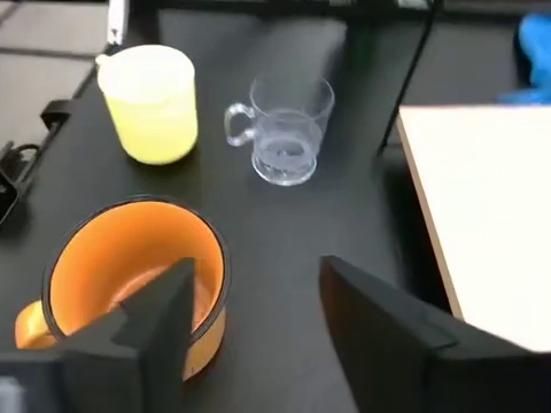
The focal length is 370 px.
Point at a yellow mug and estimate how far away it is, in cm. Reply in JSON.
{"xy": [146, 73], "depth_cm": 34.1}
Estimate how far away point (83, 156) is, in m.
0.404
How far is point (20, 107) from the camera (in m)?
1.848
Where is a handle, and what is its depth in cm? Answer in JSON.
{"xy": [238, 109], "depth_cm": 32.4}
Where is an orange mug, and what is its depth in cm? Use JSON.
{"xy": [144, 233], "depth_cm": 26.5}
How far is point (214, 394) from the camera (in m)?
0.259
